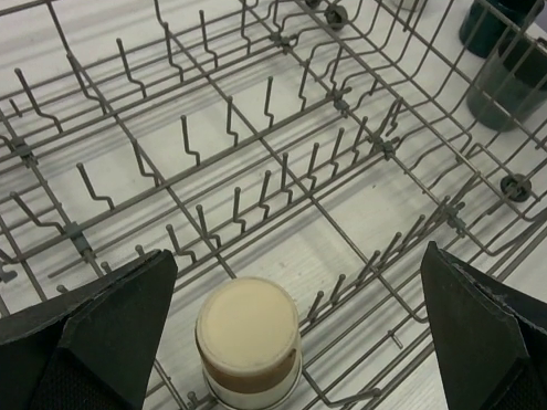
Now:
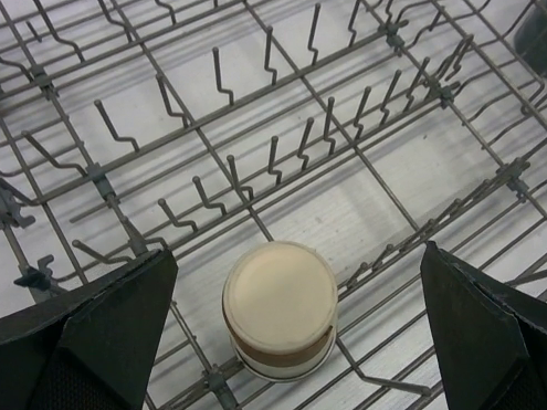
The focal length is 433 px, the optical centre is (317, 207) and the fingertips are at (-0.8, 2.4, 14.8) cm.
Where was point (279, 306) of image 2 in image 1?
[246, 333]
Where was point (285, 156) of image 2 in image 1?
[248, 208]
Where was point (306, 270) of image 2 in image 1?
[270, 298]
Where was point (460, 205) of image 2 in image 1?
[407, 242]
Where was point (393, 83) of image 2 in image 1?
[339, 138]
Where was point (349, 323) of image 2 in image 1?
[314, 355]
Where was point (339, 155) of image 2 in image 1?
[297, 204]
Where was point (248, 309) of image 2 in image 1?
[219, 338]
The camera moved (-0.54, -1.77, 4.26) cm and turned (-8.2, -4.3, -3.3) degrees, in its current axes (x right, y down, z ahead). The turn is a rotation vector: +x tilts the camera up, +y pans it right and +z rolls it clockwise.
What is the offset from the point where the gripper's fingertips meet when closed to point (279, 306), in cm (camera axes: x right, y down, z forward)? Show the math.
Same point in image 1: (246, 333)
Lens distortion: small
Without the rotation = (246, 333) rotated by (8.2, 4.3, 3.3) degrees = (276, 264)
Parallax in y = 264 − 306 = -42 px
Pixels from centre = 264 − 207 = 57 px
Depth = (focal length × move down − pixels from centre × move ahead) / parallax = (433 × (-1.77) − 57 × 4.26) / (-42) = (-766.41 − 242.82) / (-42) = -1009.23 / (-42) = 24.0 cm
Right of the camera = (x − centre x) × depth / focal length = (279 − 317) × 24.0 / 433 = -2.1 cm
Down from the camera = (y − centre y) × depth / focal length = (306 − 207) × 24.0 / 433 = 5.5 cm
Offset = (right, down, depth) − fingertips = (-2.1, 5.5, 24.0) − (-0.8, 2.4, 14.8) = (-1.3, 3.1, 9.2) cm
Is that point where the fingertips would close? no
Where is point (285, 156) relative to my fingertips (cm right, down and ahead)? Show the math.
Same point in image 1: (248, 208)
Lens distortion: small
Without the rotation = (248, 208) rotated by (8.2, 4.3, 3.3) degrees = (282, 143)
Parallax in y = 143 − 156 = -13 px
Pixels from centre = 143 − 207 = -64 px
Depth = (focal length × move down − pixels from centre × move ahead) / parallax = (433 × (-1.77) − (-64) × 4.26) / (-13) = (-766.41 − (-272.64)) / (-13) = -493.77 / (-13) = 38.0 cm
Right of the camera = (x − centre x) × depth / focal length = (285 − 317) × 38.0 / 433 = -2.8 cm
Down from the camera = (y − centre y) × depth / focal length = (156 − 207) × 38.0 / 433 = -4.5 cm
Offset = (right, down, depth) − fingertips = (-2.8, -4.5, 38.0) − (-0.8, 2.4, 14.8) = (-2.0, -6.9, 23.2) cm
Is that point where the fingertips would close? no
